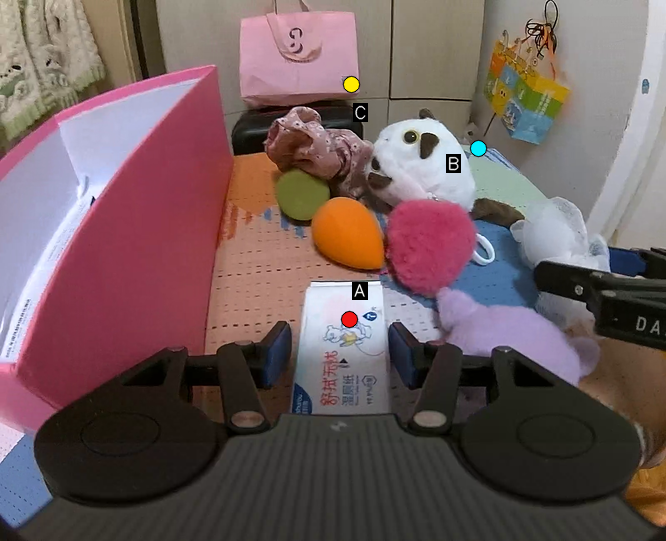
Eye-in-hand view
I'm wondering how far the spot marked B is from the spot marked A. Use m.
~0.317 meters

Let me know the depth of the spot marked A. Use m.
I'd estimate 0.150 meters.

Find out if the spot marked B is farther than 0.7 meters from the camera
No

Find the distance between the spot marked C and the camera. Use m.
Maybe 0.728 meters.

